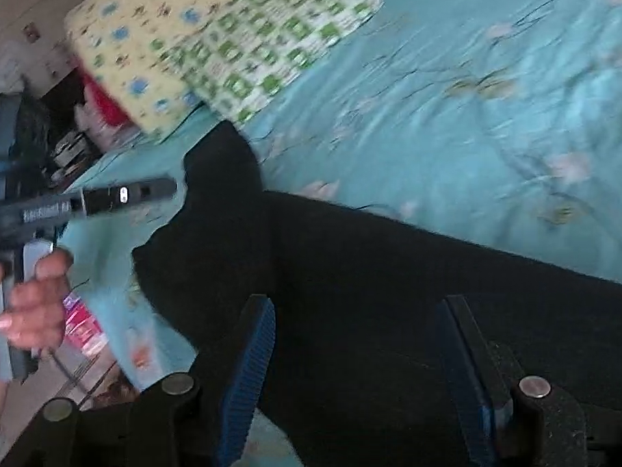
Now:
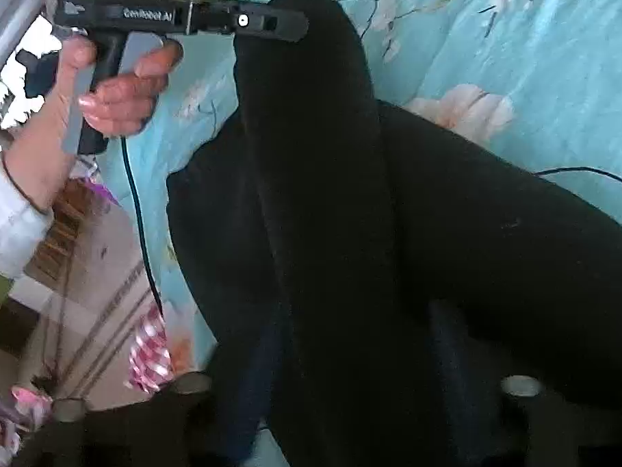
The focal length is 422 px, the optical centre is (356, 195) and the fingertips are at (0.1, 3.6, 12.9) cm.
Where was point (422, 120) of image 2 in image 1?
[294, 197]
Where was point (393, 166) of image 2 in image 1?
[275, 233]
